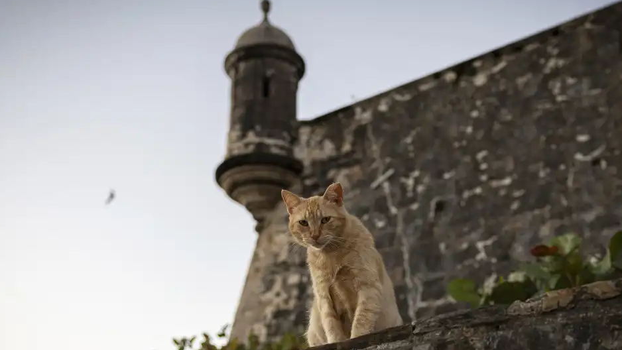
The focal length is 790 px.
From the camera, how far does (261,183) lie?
9.32m

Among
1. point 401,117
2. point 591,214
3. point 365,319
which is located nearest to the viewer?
point 365,319

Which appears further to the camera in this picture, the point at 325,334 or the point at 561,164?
the point at 561,164

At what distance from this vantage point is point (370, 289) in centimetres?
335

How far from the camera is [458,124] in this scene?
8.46 m

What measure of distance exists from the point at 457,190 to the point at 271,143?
2.41 metres

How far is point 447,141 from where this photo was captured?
846 cm

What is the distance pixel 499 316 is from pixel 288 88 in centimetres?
785

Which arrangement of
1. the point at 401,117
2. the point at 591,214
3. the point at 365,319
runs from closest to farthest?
1. the point at 365,319
2. the point at 591,214
3. the point at 401,117

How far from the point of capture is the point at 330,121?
9613 millimetres

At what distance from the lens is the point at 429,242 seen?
8.18 meters

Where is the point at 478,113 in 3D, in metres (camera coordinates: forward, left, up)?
(8.34, -1.78, 0.65)

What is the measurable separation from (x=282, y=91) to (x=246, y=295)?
8.29ft

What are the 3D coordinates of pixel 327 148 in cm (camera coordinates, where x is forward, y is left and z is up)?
(947, -20, 32)

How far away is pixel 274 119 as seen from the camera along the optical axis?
9.60 meters

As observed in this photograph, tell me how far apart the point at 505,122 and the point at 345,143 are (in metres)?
2.04

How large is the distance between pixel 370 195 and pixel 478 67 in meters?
1.84

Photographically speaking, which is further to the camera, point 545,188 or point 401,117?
point 401,117

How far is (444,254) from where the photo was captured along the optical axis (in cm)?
801

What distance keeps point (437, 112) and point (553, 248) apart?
12.8ft

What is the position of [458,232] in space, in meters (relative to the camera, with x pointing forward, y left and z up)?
(8.01, -1.51, -0.59)

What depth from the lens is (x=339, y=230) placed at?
3.50 metres

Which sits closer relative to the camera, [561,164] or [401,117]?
[561,164]
